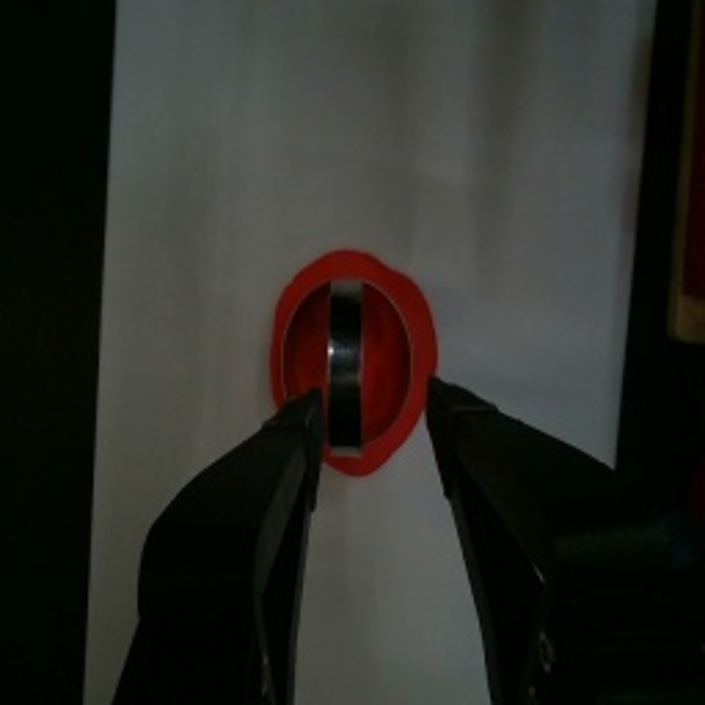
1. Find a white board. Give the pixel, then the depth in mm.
(221,166), 227 mm
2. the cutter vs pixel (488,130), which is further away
That would be pixel (488,130).
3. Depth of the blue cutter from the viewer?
This photo doesn't show any blue cutter.
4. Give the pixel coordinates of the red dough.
(417,337)
